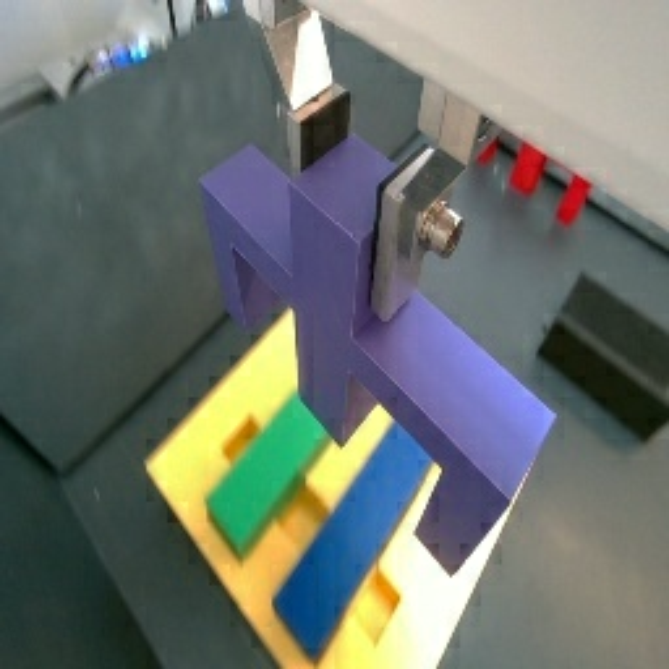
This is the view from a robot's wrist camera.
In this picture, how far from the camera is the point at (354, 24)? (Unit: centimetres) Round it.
About 8 cm from the camera.

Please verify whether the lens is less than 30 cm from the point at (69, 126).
No

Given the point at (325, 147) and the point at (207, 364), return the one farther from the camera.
That's the point at (207, 364).

